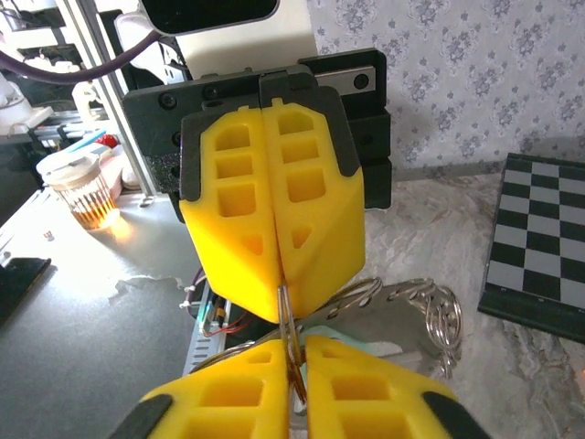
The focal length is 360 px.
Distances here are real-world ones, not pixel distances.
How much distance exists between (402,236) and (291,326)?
53.1 cm

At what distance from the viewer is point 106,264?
23.83 inches

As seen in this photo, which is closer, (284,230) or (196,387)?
(196,387)

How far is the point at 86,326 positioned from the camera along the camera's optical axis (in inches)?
20.00

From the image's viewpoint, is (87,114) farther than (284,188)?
Yes

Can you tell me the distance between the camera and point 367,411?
5.9 cm

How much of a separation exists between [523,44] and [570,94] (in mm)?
150

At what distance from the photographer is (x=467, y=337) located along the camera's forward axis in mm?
435

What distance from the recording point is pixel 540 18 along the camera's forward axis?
1.885ft

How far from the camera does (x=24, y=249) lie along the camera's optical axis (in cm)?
66.2

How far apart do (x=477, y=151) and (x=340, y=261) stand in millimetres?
745

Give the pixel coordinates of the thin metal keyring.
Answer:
(287,315)

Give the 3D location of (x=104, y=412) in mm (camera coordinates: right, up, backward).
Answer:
(-220, -225, -412)

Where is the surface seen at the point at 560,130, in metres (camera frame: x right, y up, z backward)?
(0.528, 0.177, -0.698)

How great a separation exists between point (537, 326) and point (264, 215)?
47.1 centimetres

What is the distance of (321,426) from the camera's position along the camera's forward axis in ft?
0.181

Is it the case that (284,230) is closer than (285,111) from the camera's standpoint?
Yes

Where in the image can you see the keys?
[366, 347]

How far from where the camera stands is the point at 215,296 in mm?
524
